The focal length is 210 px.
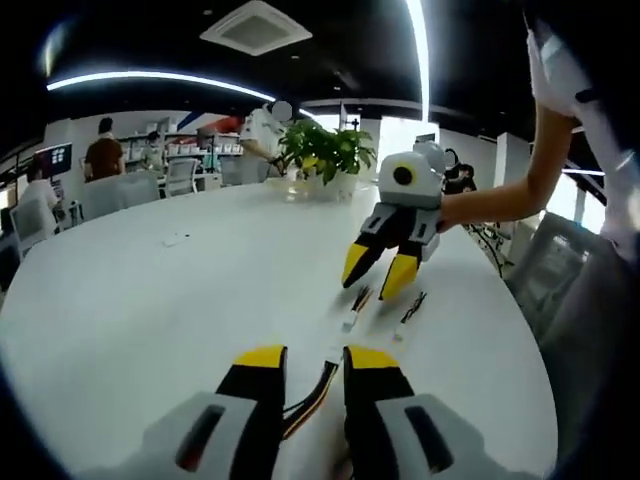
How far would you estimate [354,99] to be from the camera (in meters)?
4.447

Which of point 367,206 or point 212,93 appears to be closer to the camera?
point 367,206

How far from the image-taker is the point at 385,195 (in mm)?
248

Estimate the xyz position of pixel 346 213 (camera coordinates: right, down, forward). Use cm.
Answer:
(8.1, -10.4, 61.8)

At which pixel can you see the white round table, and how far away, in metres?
[150,300], 0.175 metres

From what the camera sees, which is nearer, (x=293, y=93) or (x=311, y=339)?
(x=311, y=339)

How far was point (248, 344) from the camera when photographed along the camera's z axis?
152mm

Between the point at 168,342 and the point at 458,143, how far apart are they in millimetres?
6116

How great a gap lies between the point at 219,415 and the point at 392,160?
258 millimetres

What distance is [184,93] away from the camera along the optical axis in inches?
134.12

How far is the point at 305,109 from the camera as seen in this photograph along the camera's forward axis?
541.3 cm

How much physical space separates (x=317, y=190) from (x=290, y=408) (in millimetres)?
731

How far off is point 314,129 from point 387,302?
2.314ft

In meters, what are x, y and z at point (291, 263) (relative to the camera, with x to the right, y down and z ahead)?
(-0.039, 0.021, 0.295)

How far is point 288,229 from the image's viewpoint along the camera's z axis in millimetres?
437

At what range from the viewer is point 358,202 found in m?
0.826

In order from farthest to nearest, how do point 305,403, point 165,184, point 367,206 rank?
point 165,184 → point 367,206 → point 305,403

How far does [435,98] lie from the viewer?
10.578ft
